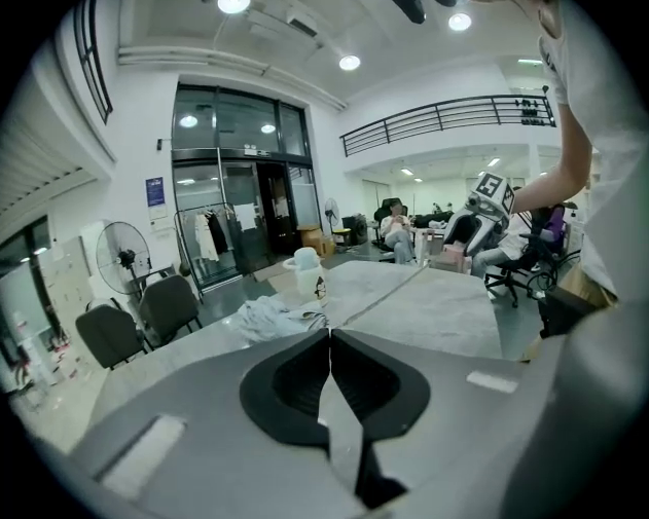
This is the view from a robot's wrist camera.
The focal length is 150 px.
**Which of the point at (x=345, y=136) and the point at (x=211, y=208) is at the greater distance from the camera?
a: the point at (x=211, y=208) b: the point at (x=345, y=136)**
b

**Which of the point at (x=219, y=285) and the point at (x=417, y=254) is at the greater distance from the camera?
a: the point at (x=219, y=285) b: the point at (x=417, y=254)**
a

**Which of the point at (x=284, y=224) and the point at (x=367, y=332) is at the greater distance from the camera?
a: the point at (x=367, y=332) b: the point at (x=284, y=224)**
b

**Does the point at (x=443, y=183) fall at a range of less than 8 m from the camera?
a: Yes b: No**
a

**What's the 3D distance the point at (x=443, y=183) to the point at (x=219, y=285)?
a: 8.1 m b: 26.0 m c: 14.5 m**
a

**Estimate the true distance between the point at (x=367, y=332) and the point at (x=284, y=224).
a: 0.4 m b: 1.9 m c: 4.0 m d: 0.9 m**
c

